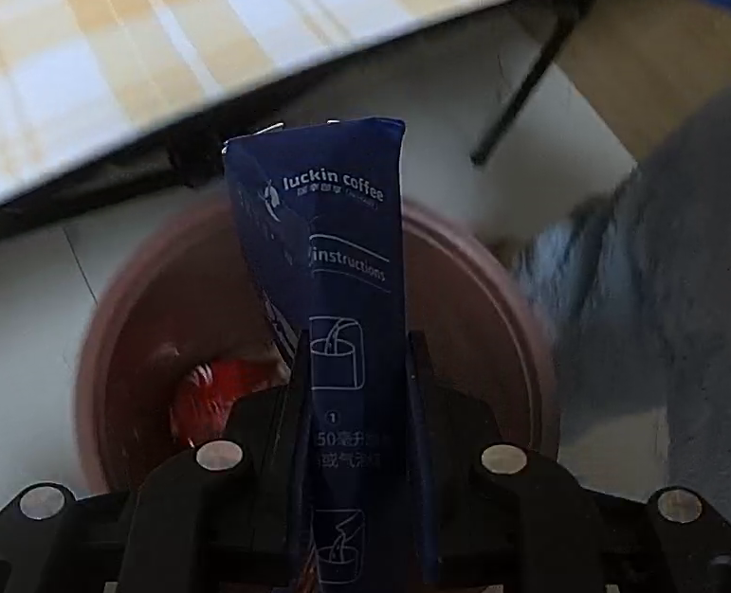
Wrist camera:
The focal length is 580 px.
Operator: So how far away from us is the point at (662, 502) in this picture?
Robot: Approximately 7.1 centimeters
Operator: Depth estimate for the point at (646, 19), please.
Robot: Approximately 70.5 centimeters
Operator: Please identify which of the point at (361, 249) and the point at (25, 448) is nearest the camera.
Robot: The point at (361, 249)
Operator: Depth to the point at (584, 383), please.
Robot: Approximately 37.4 centimeters
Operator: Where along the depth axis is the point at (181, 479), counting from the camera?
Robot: Approximately 7.6 centimeters
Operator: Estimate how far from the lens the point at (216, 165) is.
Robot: Approximately 35.7 centimeters
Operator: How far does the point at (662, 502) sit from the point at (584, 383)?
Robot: Approximately 32.3 centimeters
